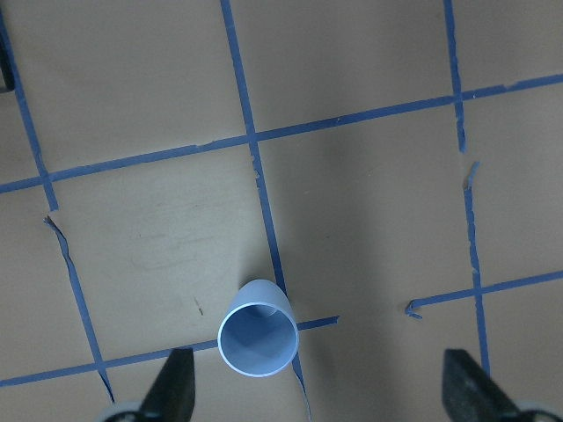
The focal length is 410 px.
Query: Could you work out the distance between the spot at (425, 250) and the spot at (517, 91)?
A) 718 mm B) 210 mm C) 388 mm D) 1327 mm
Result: B
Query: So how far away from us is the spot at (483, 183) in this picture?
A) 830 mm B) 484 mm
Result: B
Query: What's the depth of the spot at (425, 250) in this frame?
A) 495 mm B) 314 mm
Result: A
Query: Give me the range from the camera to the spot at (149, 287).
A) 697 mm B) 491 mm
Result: B
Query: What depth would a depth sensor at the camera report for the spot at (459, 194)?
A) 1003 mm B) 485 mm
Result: B
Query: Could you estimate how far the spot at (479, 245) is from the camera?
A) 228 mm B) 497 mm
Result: B
